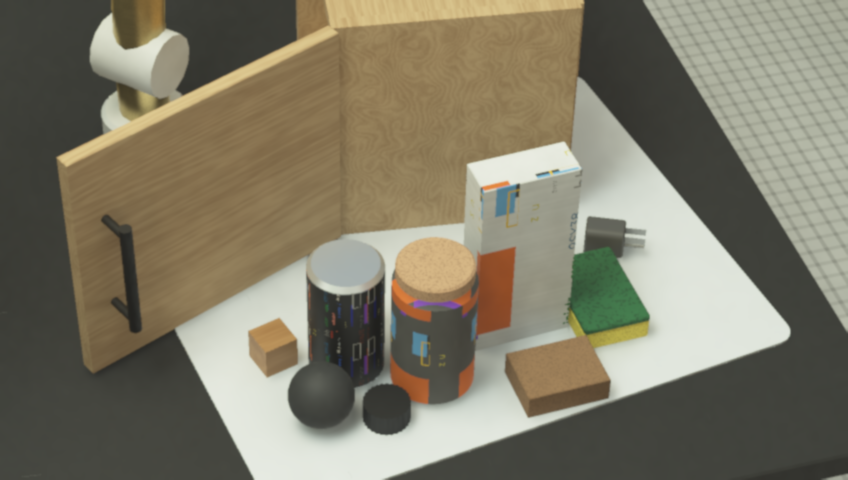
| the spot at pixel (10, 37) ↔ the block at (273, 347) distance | 0.56 metres |
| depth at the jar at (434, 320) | 1.69 metres |
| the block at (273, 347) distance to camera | 1.76 metres |
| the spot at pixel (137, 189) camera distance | 1.69 metres |
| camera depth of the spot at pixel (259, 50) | 2.12 metres |
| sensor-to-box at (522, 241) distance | 1.74 metres |
